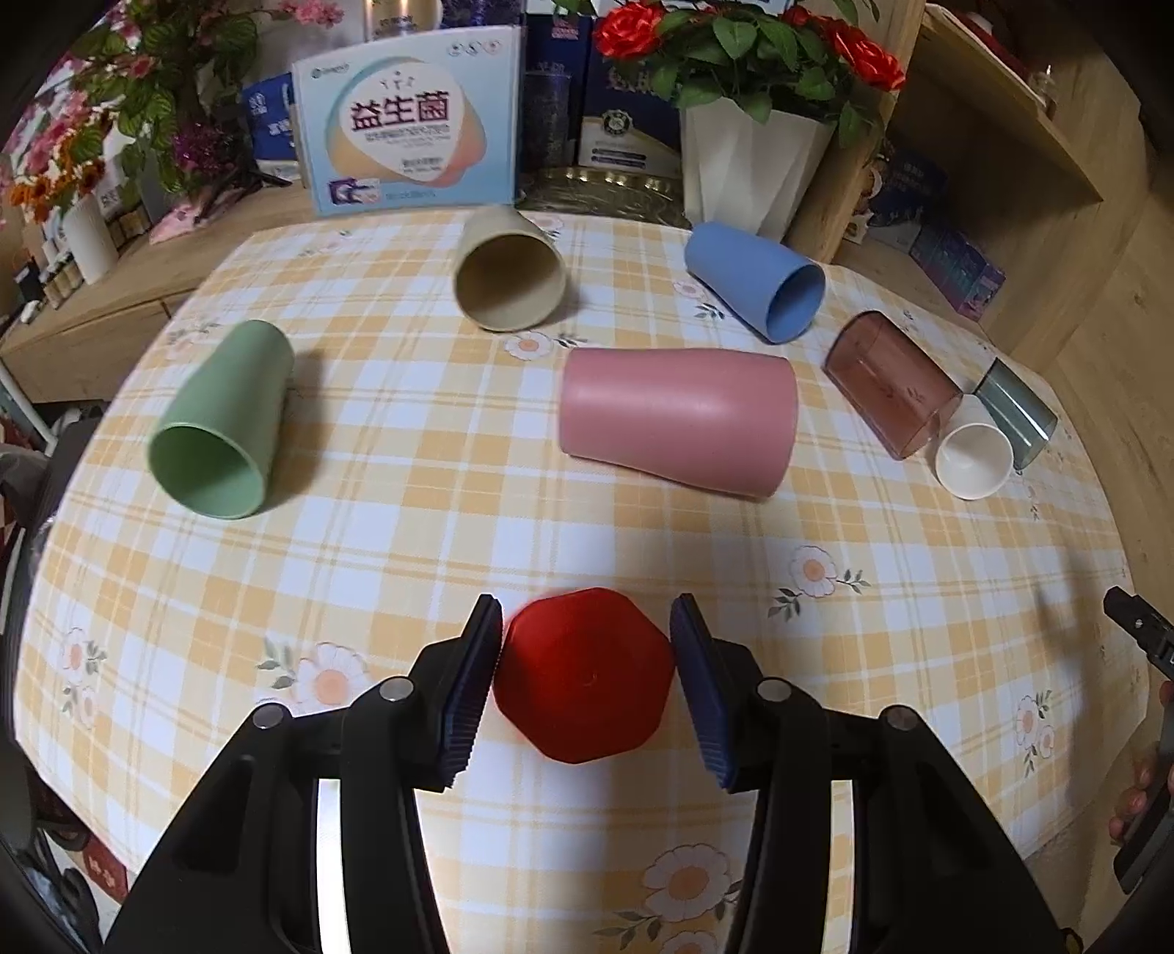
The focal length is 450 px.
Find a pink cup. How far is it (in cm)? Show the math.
Position in the image: (706, 419)
Opposite edges: (560, 400), (795, 430)
Size in the image = √((795 - 560)² + (430 - 400)²) = 237 px
True size ≈ 10.5 cm
Depth = focal length × true size / size in the image = 450 × 10.5 / 237 = 19.9 cm
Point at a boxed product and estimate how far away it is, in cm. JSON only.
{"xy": [401, 120], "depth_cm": 35.7}
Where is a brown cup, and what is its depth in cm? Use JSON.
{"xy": [894, 385], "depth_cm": 24.8}
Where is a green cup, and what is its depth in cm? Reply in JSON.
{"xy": [213, 468], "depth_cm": 19.5}
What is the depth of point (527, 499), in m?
0.22
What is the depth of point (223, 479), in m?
0.20
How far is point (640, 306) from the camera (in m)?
0.32
